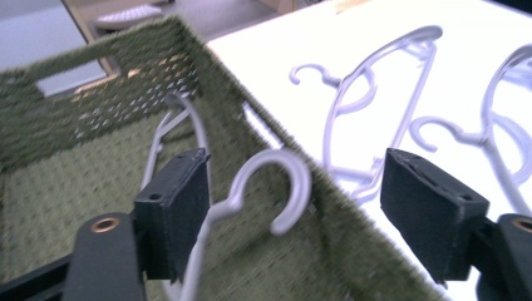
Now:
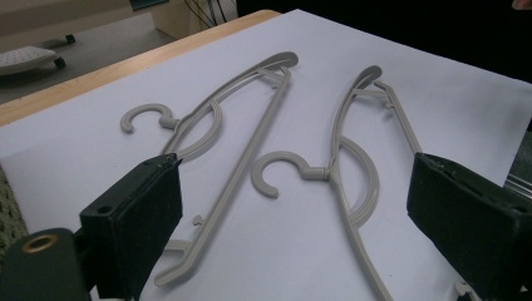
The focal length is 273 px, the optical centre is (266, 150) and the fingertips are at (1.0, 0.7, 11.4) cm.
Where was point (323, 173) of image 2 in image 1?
[479, 138]
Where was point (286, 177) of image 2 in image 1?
[443, 136]
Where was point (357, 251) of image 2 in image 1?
[519, 204]
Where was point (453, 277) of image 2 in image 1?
out of view
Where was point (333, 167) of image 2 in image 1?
[488, 134]
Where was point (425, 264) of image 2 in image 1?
out of view
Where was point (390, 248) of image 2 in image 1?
out of view
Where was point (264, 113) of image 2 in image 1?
[418, 80]
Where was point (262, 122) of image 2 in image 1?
[418, 87]
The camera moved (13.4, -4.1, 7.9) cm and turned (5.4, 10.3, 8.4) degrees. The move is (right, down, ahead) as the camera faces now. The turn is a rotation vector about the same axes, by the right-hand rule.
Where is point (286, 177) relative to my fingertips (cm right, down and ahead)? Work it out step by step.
In image 1: (443, 136)
Lens distortion: small
Corrected for the turn = (443, 136) rotated by (-5.4, -10.3, -8.4) degrees = (378, 142)
Parallax in x = 378 - 286 = 92 px
Pixels from centre = 378 - 266 = 112 px
Depth = (focal length · move right - pixels from centre · move ahead) / parallax = (273 · 13.4 - 112 · 7.9) / 92 = (3658.2 - 884.8) / 92 = 2773.4 / 92 = 30.1 cm
Right of the camera = (x - centre x) · depth / focal length = (286 - 266) · 30.1 / 273 = 2.2 cm
Down from the camera = (y - centre y) · depth / focal length = (177 - 150) · 30.1 / 273 = 3.0 cm
From the fingertips = (right, down, depth) - fingertips = (2.2, 3.0, 30.1) - (1.0, 0.7, 11.4) = (1.2, 2.3, 18.7) cm
Would closing now pinch that exact spot? no
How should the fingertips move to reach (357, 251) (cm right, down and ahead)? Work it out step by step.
In image 1: (519, 204)
Lens distortion: small
Corrected for the turn = (519, 204) rotated by (-5.4, -10.3, -8.4) degrees = (449, 192)
Parallax in x = 449 - 357 = 92 px
Pixels from centre = 449 - 266 = 183 px
Depth = (focal length · move right - pixels from centre · move ahead) / parallax = (273 · 13.4 - 183 · 7.9) / 92 = (3658.2 - 1445.7) / 92 = 2212.5 / 92 = 24.0 cm
Right of the camera ≈ 8.1 cm
Down from the camera ≈ 9.0 cm
From the fingertips = (right, down, depth) - fingertips = (8.1, 9.0, 24.0) - (1.0, 0.7, 11.4) = (7.1, 8.3, 12.6) cm
Would closing now pinch that exact spot? no
